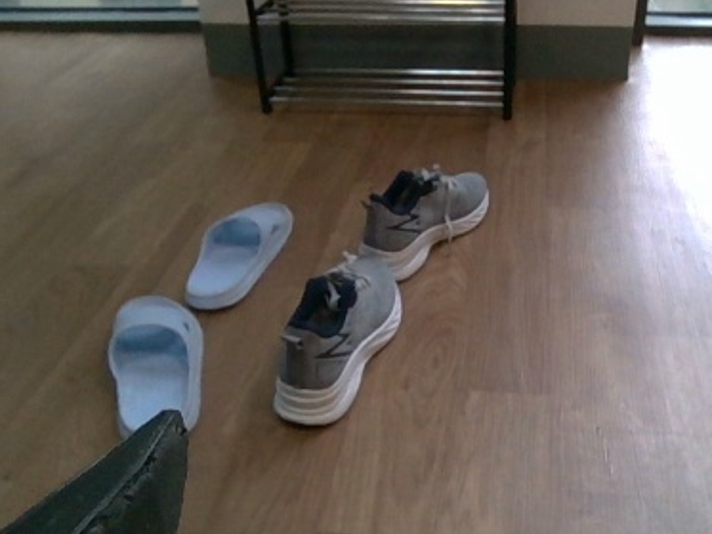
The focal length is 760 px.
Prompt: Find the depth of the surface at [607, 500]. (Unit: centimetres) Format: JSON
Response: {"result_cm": 70.6}

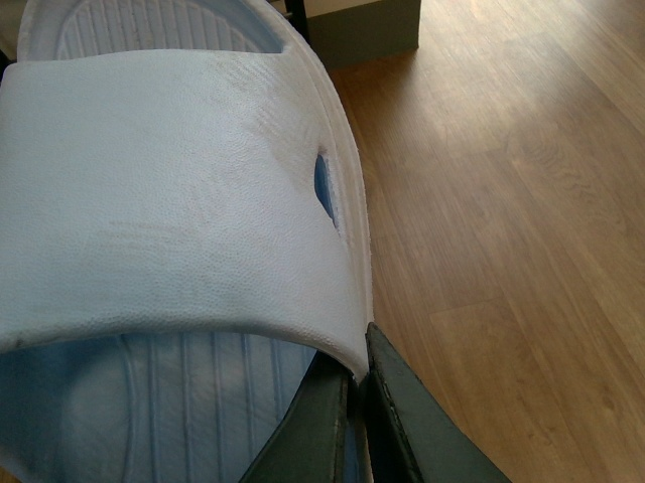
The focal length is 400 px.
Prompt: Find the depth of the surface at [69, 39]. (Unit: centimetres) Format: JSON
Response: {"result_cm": 11.7}

